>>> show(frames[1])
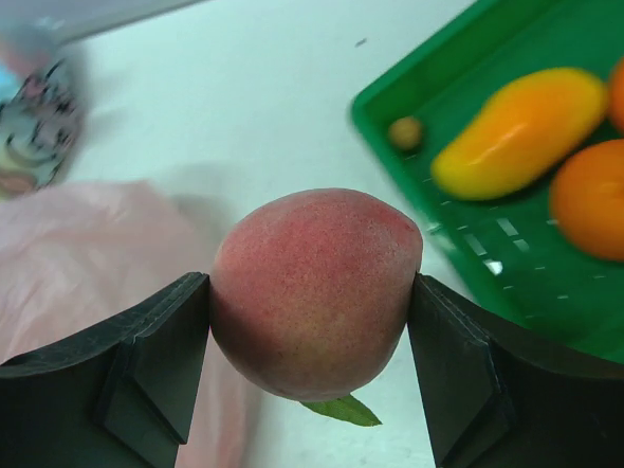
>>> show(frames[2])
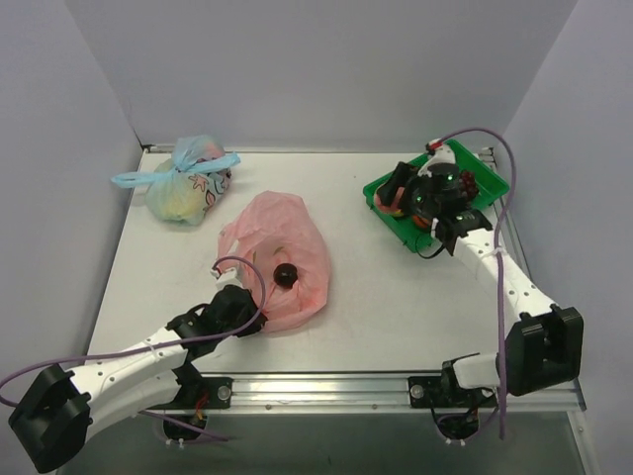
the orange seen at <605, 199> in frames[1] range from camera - 0.236 meters
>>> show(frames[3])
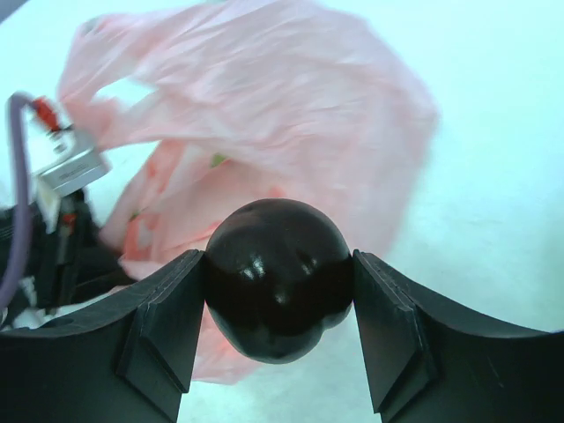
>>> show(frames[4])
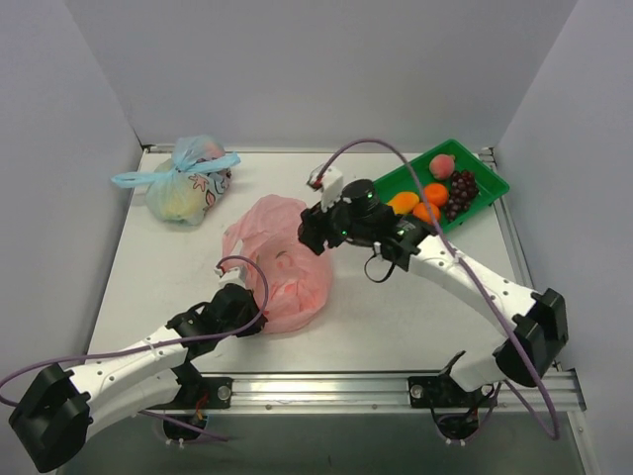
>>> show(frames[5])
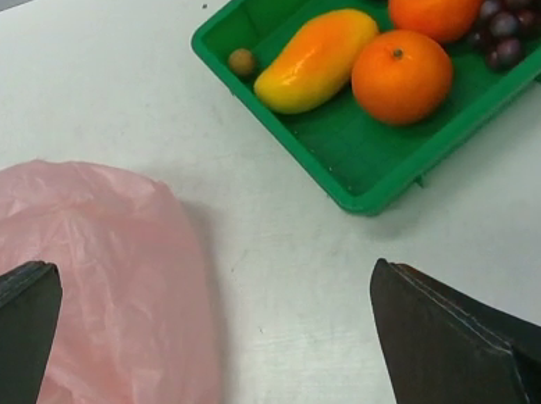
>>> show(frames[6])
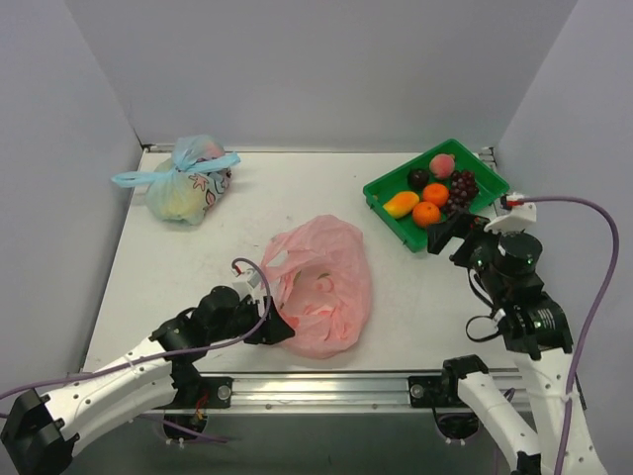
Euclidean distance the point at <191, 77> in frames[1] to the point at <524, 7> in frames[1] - 0.355 meters
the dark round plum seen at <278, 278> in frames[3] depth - 0.116 meters
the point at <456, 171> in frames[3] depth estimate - 0.382 meters
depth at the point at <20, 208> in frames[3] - 0.248 meters
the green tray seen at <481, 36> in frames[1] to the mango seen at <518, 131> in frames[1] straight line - 0.093 meters
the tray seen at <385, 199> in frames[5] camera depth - 0.397 meters
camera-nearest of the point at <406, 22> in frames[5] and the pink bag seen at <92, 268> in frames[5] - The pink bag seen at <92, 268> in frames[5]
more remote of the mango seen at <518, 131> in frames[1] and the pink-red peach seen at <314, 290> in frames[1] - The mango
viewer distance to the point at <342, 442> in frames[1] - 0.346 meters
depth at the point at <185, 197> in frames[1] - 0.462 meters
